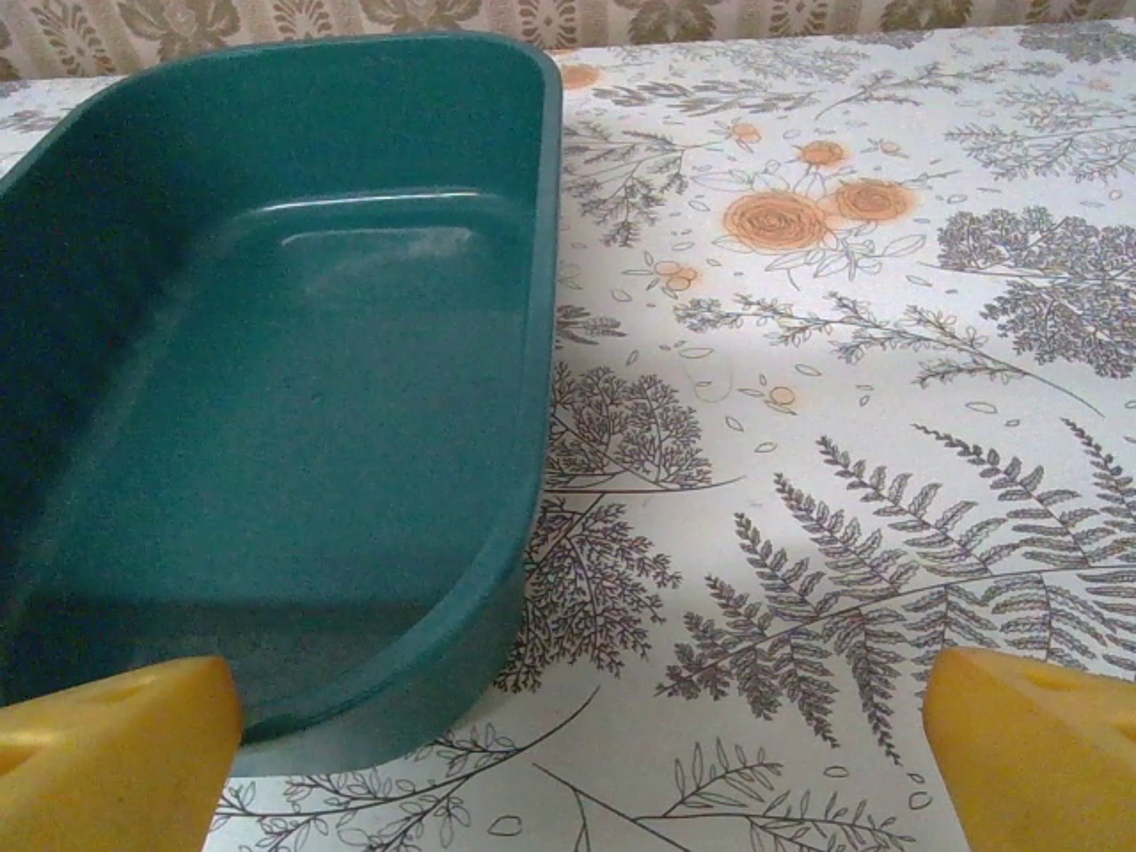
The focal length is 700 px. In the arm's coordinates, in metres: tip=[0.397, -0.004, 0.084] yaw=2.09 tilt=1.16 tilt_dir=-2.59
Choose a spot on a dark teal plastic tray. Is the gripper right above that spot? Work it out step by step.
Dark teal plastic tray: pixel (277, 256)
Where the gripper would land: (602, 812)
Gap right in the image ≈ -0.119 m
Gap up in the image ≈ 0.196 m
Image right, in the arm's axes = (cos(yaw), sin(yaw)) = (cos(2.09), sin(2.09)) = (-0.496, 0.868)
Image up, in the arm's axes = (-sin(yaw), cos(yaw)) = (-0.868, -0.496)
Move = gap right × image right + gap up × image up = -0.119 × (-0.496, 0.868) + 0.196 × (-0.868, -0.496) = (-0.111, -0.201) m
New position = tip + move = (0.397, -0.004) + (-0.111, -0.201) = (0.286, -0.205) m
Length of the move = √((-0.111)² + (-0.201)²) = 0.230 m
Lined up (within 0.02 m)? 0.230 ≥ 0.02, so no
